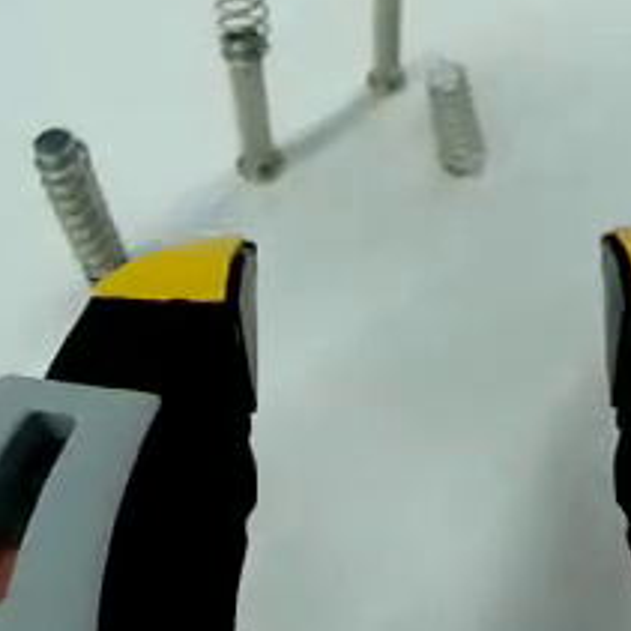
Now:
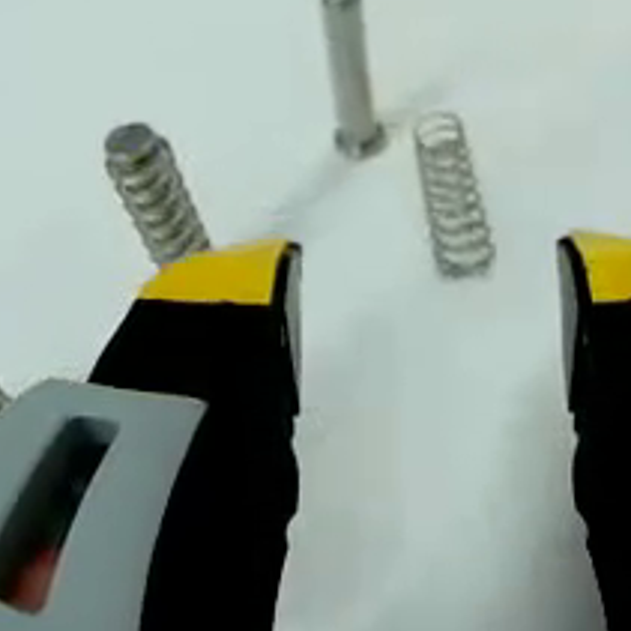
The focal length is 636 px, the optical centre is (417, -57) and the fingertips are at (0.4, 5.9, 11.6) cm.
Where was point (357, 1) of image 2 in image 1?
out of view
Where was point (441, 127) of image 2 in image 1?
[448, 77]
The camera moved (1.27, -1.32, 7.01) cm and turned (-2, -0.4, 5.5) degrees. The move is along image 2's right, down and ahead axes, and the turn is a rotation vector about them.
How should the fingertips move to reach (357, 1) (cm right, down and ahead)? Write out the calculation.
Match in image 1: out of view, so can't triangulate
Depth ~ 17.1 cm
Right of the camera = (x - centre x) * depth / focal length = (357 - 417) * 17.1 / 636 = -1.6 cm
Down from the camera = (y - centre y) * depth / focal length = (1 - (-57)) * 17.1 / 636 = 1.6 cm
Offset = (right, down, depth) - fingertips = (-1.6, 1.6, 17.1) - (0.4, 5.9, 11.6) = (-2.0, -4.3, 5.5) cm
Between the fingers? no
